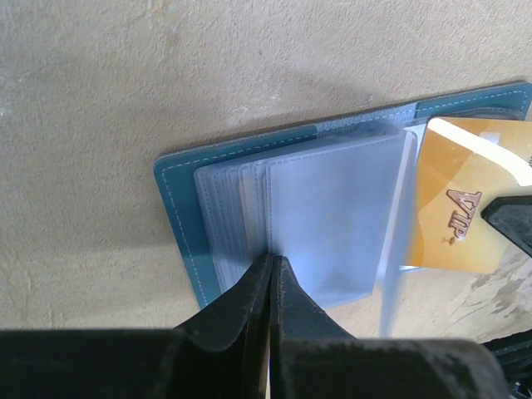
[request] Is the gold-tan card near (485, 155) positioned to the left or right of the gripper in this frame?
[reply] right
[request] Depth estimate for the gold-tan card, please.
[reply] 15.2 centimeters
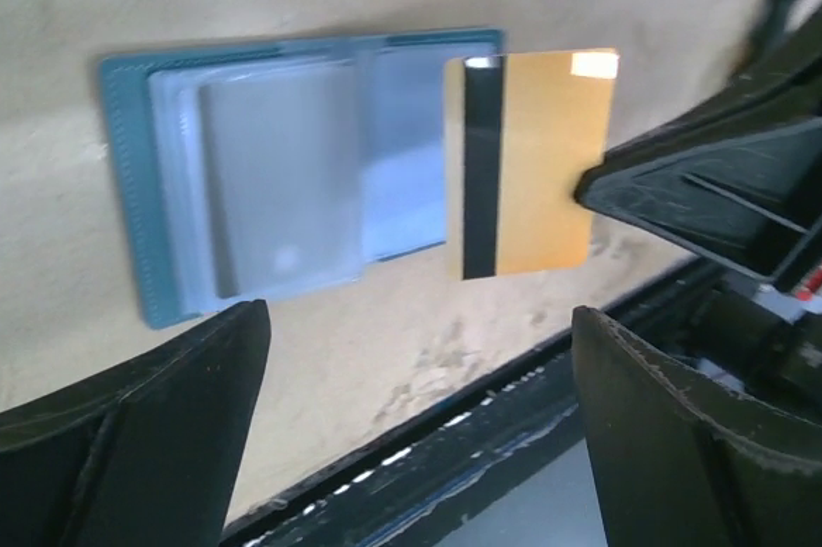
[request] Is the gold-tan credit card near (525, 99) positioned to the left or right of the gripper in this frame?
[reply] right
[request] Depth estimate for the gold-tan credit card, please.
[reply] 18.7 centimeters
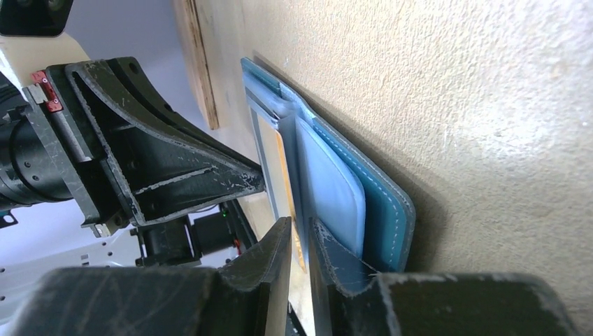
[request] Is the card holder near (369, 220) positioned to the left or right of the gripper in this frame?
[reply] right
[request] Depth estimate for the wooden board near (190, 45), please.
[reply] 40.3 centimeters
